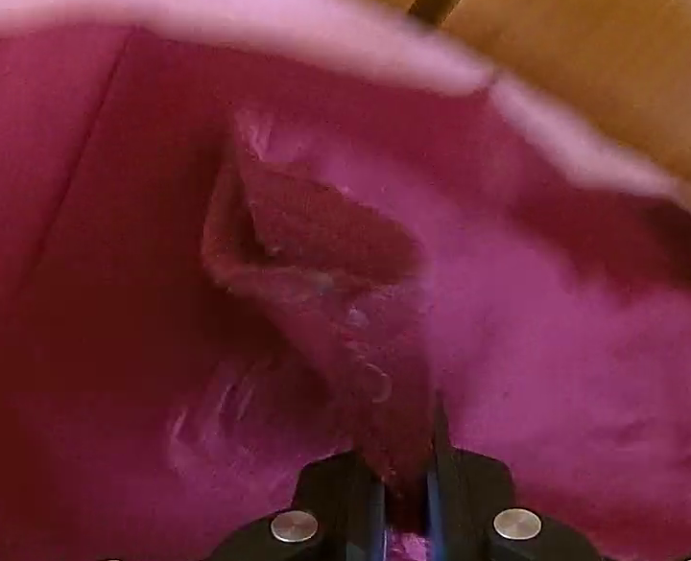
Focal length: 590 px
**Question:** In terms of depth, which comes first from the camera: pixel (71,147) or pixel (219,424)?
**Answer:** pixel (219,424)

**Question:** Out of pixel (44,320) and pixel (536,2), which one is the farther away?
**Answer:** pixel (536,2)

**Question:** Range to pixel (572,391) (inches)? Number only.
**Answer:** 7.5

